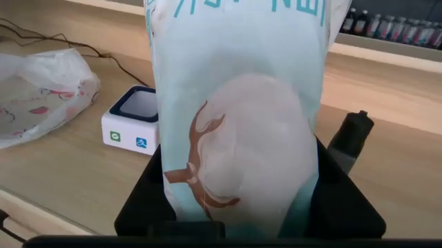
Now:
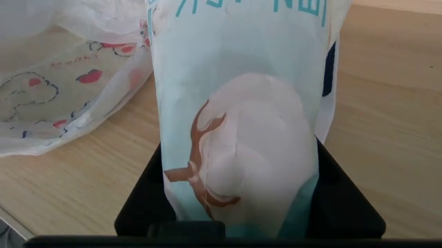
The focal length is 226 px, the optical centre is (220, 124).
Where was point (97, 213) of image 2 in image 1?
[34, 179]
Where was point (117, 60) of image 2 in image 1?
[59, 101]
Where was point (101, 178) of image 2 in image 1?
[39, 164]
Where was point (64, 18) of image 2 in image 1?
[25, 72]
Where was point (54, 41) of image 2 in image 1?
[14, 86]
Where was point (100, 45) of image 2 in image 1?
[49, 91]
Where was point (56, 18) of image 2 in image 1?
[19, 71]
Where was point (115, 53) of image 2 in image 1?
[60, 97]
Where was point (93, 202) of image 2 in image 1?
[33, 174]
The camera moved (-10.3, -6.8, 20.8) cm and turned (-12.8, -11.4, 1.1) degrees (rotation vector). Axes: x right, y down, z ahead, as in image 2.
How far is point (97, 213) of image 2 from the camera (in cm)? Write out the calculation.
Match in image 1: (34, 179)
Lens distortion: small
Corrected for the turn = (34, 179) rotated by (12.8, 11.4, -1.1) degrees = (104, 126)
Shift in y = 126 - 213 = -87 px
Pixels from centre = 126 - 124 = 2 px
Depth = (focal length × move down - pixels from centre × move ahead) / shift = (226 × (-6.8) - 2 × 20.8) / (-87) = (-1536.8 - 41.6) / (-87) = -1578.4 / (-87) = 18.1 cm
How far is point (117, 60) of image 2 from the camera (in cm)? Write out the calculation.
Match in image 1: (59, 101)
Lens distortion: small
Corrected for the turn = (59, 101) rotated by (12.8, 11.4, -1.1) degrees = (113, 56)
Shift in x = 113 - 117 = -4 px, too small to triangulate
Estimated depth ≈ 30.5 cm
